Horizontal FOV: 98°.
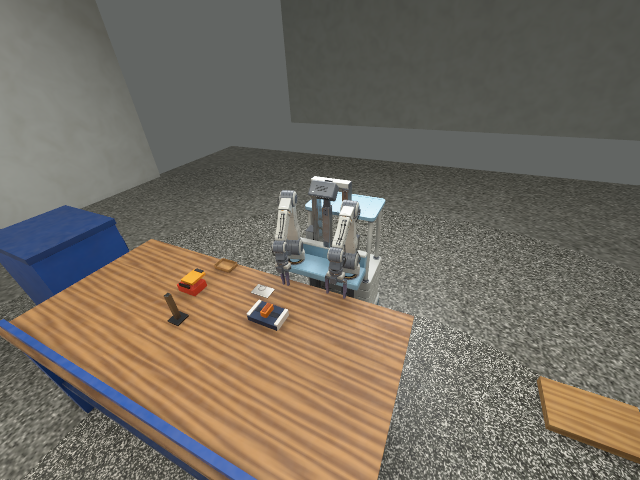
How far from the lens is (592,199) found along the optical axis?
429.1 cm

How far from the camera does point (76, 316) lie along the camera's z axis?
4.989ft

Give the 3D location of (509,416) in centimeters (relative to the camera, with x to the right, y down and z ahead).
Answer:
(123.5, 115.0, 180.2)

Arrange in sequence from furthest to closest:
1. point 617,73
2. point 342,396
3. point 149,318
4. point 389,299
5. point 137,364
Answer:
1. point 617,73
2. point 389,299
3. point 149,318
4. point 137,364
5. point 342,396

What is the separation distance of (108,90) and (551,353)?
6.935 m

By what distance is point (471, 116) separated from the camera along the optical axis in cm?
795.0

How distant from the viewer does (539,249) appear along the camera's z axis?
327.9 centimetres

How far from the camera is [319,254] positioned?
1.826 meters

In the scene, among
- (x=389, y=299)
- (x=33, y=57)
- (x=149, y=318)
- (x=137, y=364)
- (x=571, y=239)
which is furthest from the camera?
(x=33, y=57)

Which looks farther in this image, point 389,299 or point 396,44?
point 396,44

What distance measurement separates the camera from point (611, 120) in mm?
6798

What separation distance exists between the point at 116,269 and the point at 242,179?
399.5 centimetres

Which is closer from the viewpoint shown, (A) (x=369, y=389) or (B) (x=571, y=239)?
(A) (x=369, y=389)

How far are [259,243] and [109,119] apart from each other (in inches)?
150.08

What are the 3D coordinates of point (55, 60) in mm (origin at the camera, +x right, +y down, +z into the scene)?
(-3885, -2636, 4059)

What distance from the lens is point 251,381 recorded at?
1.175m

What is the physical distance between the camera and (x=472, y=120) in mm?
7989

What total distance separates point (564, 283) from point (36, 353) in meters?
4.108

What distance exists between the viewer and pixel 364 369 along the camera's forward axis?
3.940 feet

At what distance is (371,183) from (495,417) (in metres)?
4.026

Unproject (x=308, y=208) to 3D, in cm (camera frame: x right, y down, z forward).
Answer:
(-7.9, -21.7, 190.2)

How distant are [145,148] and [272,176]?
256.3cm

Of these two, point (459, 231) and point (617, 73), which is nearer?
point (459, 231)
